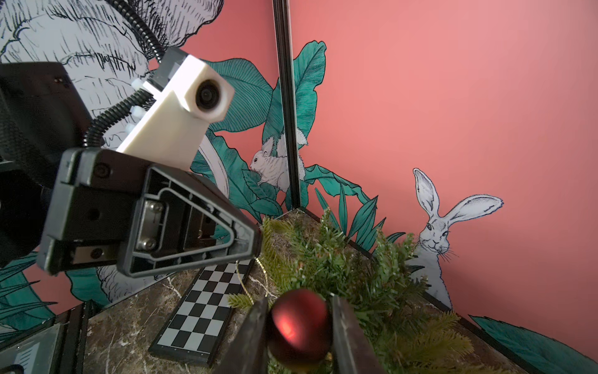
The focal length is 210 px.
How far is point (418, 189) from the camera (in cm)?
48.9
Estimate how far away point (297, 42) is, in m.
0.64
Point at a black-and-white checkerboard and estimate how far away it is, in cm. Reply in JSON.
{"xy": [187, 340], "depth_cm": 45.1}
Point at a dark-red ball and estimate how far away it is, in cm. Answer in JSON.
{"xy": [300, 318], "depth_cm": 7.4}
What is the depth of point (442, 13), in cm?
36.5
